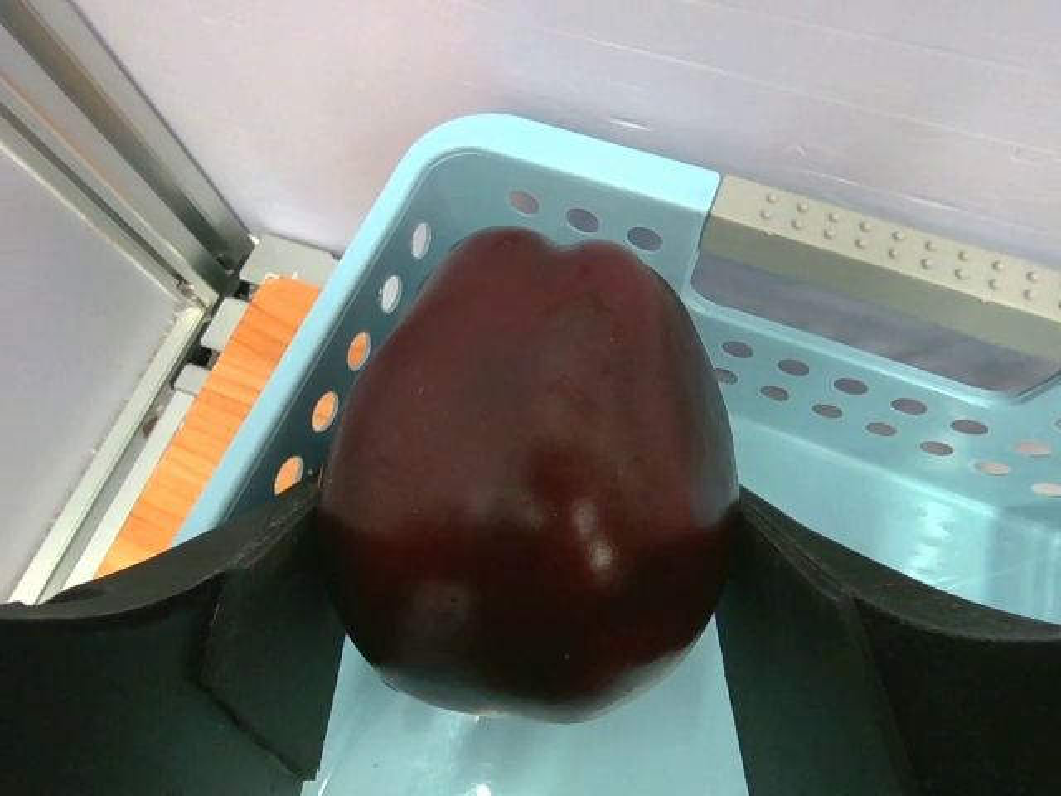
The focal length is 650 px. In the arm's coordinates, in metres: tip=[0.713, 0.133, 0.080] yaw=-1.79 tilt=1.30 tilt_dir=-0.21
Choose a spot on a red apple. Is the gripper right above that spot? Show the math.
Red apple: at (528, 485)
Going straight down, the gripper lands at: (537, 484)
Gap right in the picture: about 0.003 m
Gap up in the picture: about -0.020 m
Picture right, in the arm's axes = (cos(yaw), sin(yaw)) = (cos(-1.79), sin(-1.79)) = (-0.217, -0.976)
Picture up, in the arm's axes = (-sin(yaw), cos(yaw)) = (0.976, -0.217)
Move = gap right * picture right + gap up * picture up = 0.003 * (-0.217, -0.976) + (-0.020) * (0.976, -0.217) = (-0.020, 0.001) m
Goal = tip + move = (0.713, 0.133) + (-0.020, 0.001) = (0.693, 0.134) m
Distance to move = sqrt((-0.020)^2 + 0.001^2) = 0.02002 m
Lined up (within 0.02 m)? 0.02002 >= 0.02, so no
